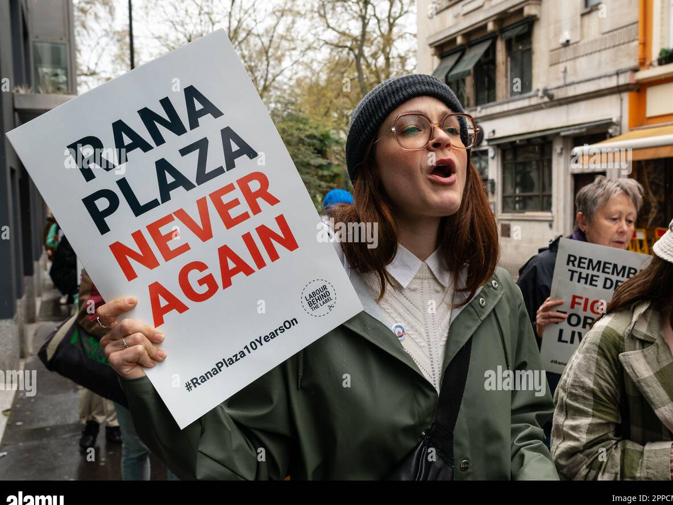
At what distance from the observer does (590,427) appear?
189cm

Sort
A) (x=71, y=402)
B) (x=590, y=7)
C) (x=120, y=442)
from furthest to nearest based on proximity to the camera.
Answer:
(x=590, y=7), (x=71, y=402), (x=120, y=442)

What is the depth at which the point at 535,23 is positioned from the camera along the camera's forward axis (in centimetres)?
2111

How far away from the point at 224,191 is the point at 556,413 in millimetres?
1231

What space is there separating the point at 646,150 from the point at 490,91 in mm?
11196

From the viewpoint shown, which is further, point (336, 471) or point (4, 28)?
point (4, 28)

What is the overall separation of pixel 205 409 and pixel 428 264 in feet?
2.45

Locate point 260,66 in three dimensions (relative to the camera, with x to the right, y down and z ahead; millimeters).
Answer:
(-2603, -6324, 22370)

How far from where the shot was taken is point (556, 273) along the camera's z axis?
3268 millimetres

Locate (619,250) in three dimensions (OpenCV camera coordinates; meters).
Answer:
(1.36, -0.01, 3.12)

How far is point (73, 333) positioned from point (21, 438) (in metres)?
2.64

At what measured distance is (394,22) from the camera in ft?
80.3

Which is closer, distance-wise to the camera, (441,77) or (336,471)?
(336,471)

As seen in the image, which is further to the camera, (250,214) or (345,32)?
(345,32)

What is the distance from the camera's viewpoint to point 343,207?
1.93 m

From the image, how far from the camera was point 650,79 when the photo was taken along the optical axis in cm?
1606

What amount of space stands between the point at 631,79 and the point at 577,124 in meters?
2.50

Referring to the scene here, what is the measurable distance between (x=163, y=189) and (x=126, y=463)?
2928 millimetres

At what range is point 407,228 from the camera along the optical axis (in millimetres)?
1881

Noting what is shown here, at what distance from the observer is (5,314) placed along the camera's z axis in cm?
766

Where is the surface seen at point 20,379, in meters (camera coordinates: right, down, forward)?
(-3.85, 1.55, 8.01)

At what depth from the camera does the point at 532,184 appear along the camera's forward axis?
850 inches

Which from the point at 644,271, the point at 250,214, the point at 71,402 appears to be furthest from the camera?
the point at 71,402
